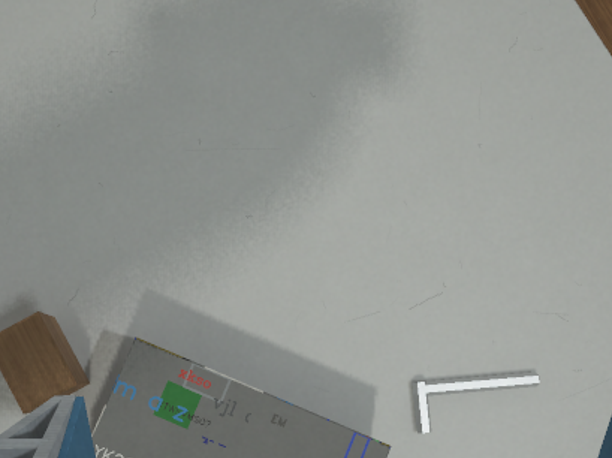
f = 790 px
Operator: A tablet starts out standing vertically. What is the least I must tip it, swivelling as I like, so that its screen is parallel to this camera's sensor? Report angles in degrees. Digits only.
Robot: 78
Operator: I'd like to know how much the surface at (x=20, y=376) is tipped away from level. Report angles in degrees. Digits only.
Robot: 0
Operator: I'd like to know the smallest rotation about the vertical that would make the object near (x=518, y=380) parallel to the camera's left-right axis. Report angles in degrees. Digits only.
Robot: 5
